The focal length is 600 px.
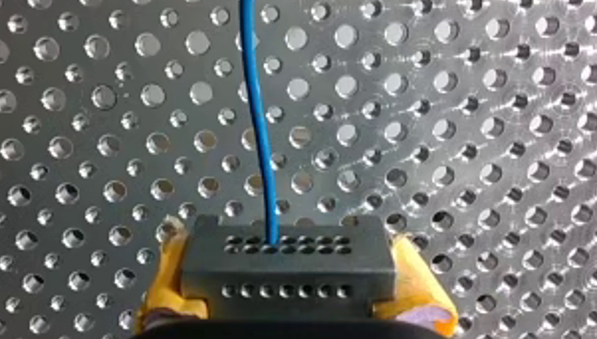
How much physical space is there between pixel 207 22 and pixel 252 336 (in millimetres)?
178

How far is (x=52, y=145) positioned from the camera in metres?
0.246

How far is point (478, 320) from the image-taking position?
0.902ft

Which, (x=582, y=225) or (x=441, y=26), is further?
(x=582, y=225)

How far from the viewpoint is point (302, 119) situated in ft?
0.817

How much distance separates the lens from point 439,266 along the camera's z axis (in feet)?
0.887

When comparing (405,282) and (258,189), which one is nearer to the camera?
(405,282)

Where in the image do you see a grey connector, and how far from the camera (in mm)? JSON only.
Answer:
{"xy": [286, 266], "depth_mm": 114}

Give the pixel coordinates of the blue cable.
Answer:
[258, 102]

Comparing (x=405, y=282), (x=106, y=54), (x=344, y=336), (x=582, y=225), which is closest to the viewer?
(x=344, y=336)

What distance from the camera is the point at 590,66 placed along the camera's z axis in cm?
25.3

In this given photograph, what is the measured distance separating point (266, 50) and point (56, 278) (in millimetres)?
136

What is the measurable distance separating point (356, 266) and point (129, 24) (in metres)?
0.164

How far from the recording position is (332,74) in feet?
0.804

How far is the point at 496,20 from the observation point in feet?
0.809

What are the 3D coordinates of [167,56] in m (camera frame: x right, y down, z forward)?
(-0.053, -0.046, 0.240)

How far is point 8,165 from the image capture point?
9.73 inches

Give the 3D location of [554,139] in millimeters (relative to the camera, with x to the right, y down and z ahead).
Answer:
(108, -12, 256)
